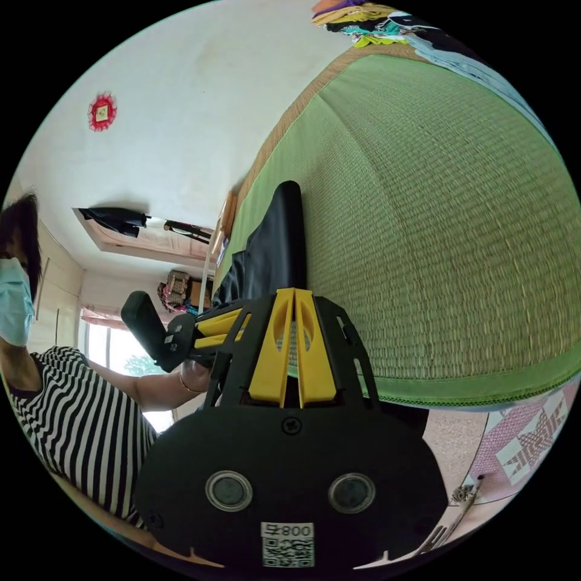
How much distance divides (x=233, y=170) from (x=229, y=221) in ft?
1.485

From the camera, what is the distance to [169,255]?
2661mm

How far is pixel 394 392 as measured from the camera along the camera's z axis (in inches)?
6.02

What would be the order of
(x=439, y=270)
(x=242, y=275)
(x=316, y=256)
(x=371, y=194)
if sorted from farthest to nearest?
(x=242, y=275) > (x=316, y=256) > (x=371, y=194) > (x=439, y=270)

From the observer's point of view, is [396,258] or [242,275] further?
[242,275]

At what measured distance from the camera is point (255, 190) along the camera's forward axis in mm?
851

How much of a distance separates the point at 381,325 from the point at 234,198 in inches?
63.40

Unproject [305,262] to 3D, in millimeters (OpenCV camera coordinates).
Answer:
(22, -67, 351)

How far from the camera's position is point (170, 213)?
1556 mm

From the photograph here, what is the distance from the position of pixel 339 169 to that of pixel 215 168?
54.32 inches

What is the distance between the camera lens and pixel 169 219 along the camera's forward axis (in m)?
1.655

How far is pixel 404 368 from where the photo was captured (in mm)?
155

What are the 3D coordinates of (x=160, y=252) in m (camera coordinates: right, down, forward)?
(-2.509, -0.810, 2.557)

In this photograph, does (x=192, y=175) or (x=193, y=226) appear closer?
(x=192, y=175)

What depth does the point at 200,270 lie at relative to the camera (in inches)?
121.27

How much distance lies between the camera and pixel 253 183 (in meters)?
0.920

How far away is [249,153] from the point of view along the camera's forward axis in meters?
1.018

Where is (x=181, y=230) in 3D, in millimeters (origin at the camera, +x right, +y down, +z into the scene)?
(-1455, -835, 1816)

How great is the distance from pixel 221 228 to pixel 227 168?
534 mm

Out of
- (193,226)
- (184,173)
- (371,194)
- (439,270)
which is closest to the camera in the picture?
(439,270)

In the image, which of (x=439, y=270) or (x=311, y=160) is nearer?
(x=439, y=270)

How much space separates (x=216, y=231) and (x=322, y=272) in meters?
1.665

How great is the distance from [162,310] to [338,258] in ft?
15.148
